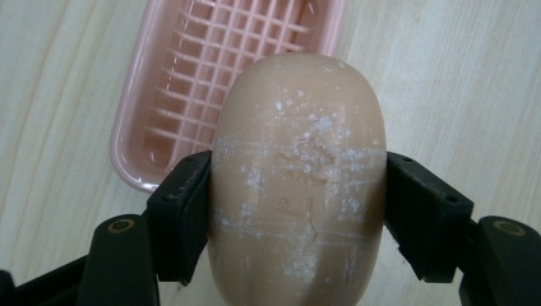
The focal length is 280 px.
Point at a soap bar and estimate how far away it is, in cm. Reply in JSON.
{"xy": [297, 167], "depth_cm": 7.3}
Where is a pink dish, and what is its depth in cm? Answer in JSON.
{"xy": [206, 37], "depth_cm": 14.5}
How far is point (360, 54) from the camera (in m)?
0.153
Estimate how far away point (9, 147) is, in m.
0.152
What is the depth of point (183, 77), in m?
0.142
